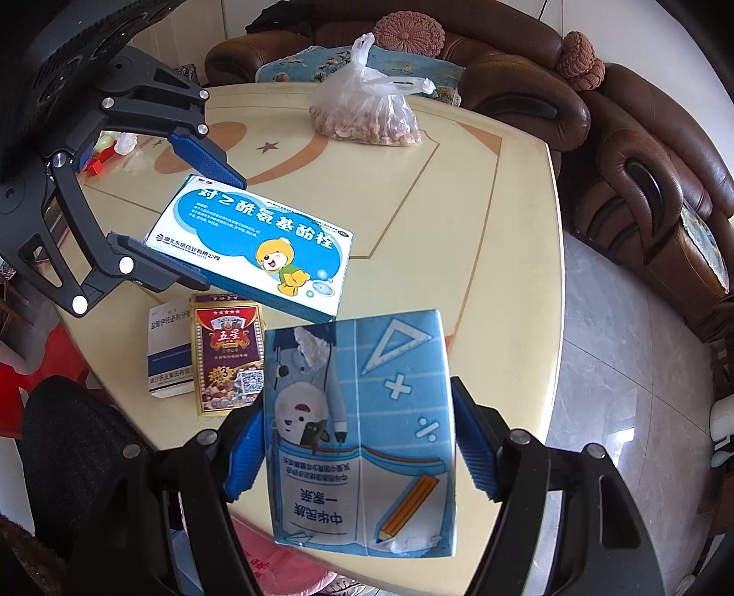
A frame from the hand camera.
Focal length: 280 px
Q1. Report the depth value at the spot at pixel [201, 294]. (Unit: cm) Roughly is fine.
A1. ~21 centimeters

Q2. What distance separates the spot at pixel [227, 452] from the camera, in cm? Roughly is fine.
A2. ~7 centimeters

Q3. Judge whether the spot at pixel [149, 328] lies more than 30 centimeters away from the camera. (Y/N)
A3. N

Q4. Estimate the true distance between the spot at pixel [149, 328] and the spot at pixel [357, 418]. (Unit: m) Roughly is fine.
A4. ~0.23 meters

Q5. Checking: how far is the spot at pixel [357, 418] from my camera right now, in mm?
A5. ~85 millimeters

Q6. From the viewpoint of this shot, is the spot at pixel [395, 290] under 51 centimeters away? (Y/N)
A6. Y

